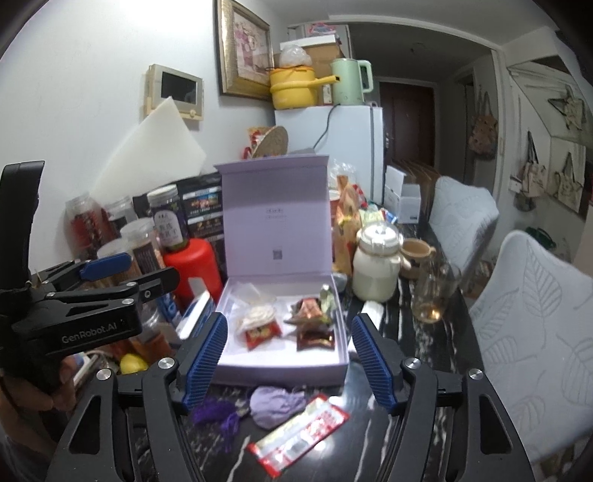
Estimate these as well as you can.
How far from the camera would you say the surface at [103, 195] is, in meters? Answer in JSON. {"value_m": 0.352}
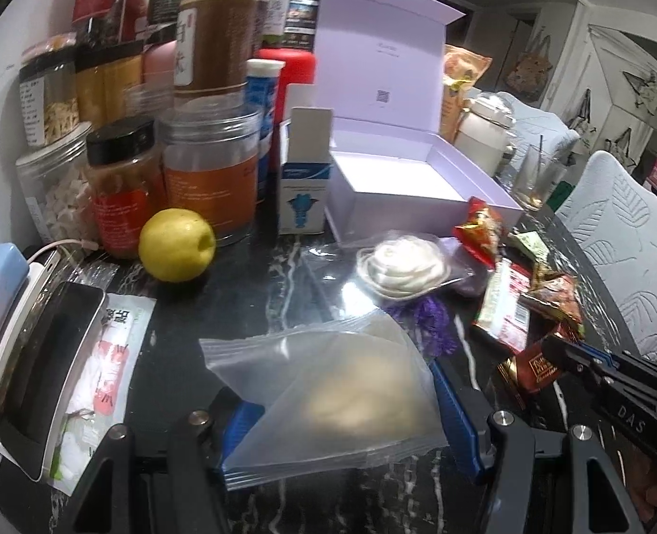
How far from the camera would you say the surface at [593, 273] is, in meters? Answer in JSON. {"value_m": 0.347}
